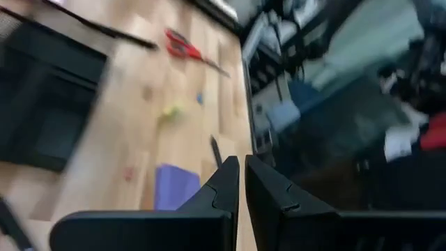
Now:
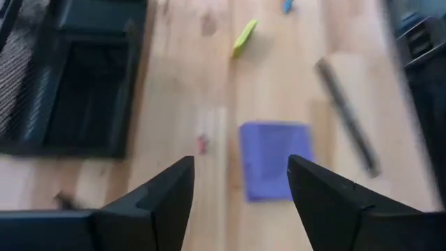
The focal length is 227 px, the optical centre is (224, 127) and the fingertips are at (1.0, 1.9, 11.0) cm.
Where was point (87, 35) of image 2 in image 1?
[68, 75]
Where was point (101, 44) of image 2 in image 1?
[74, 83]
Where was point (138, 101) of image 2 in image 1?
[84, 131]
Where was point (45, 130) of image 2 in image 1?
out of view
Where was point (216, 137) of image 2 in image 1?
[138, 171]
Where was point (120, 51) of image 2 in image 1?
[89, 92]
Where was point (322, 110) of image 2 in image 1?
[208, 168]
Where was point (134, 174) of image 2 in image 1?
[68, 186]
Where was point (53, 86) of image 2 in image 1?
[29, 103]
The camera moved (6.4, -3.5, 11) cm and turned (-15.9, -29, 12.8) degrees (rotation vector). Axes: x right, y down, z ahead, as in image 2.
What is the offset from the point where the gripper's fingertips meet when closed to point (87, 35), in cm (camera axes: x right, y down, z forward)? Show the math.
Same point in image 1: (68, 75)
Lens distortion: small
Corrected for the turn = (68, 75) rotated by (15.9, 29, -12.8) degrees = (183, 41)
Shift in x = 183 - 87 = 96 px
Pixels from centre = 183 - 224 = -41 px
Depth = (focal length · move right - pixels from centre · move ahead) / shift = (227 · 6.4 - (-41) · 11) / 96 = (1452.8 - (-451)) / 96 = 1903.8 / 96 = 19.8 cm
Right of the camera ≈ -12.2 cm
Down from the camera ≈ -8.1 cm
Offset = (right, down, depth) - fingertips = (-12.2, -8.1, 19.8) - (1.0, 1.9, 11.0) = (-13.2, -10.0, 8.8) cm
If I closed now, would that point be between the fingertips? no
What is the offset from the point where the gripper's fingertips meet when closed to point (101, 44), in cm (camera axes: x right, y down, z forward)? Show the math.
Same point in image 1: (74, 83)
Lens distortion: small
Corrected for the turn = (74, 83) rotated by (15.9, 29, -12.8) degrees = (189, 46)
Shift in x = 189 - 101 = 88 px
Pixels from centre = 189 - 224 = -35 px
Depth = (focal length · move right - pixels from centre · move ahead) / shift = (227 · 6.4 - (-35) · 11) / 88 = (1452.8 - (-385)) / 88 = 1837.8 / 88 = 20.9 cm
Right of the camera ≈ -11.5 cm
Down from the camera ≈ -7.7 cm
Offset = (right, down, depth) - fingertips = (-11.5, -7.7, 20.9) - (1.0, 1.9, 11.0) = (-12.5, -9.6, 9.9) cm
If I closed now, would that point be between the fingertips? no
